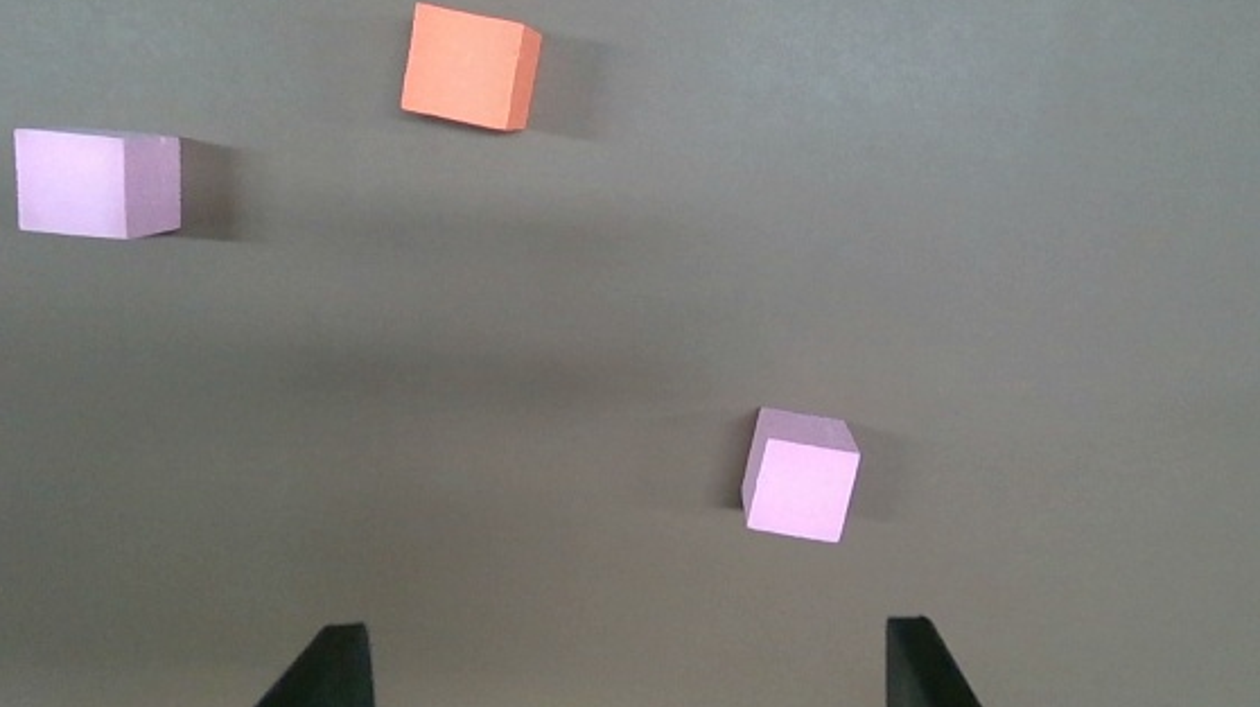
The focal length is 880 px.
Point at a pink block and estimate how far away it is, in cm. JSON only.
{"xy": [802, 477], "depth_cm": 54.2}
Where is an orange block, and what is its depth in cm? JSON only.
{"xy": [473, 66], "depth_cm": 49.0}
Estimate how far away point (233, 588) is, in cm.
62.7
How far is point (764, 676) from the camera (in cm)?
64.1
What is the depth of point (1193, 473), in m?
0.603
